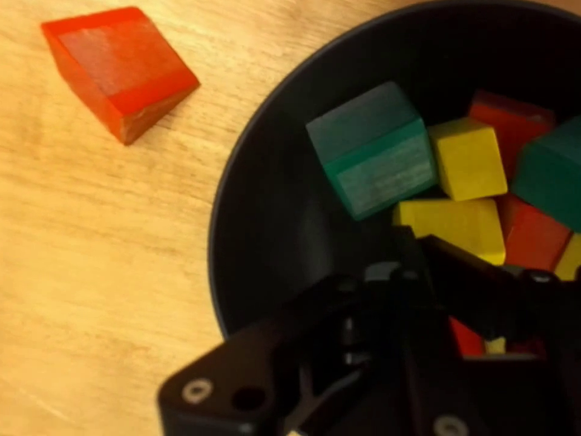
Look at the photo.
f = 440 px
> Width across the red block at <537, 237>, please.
27 mm
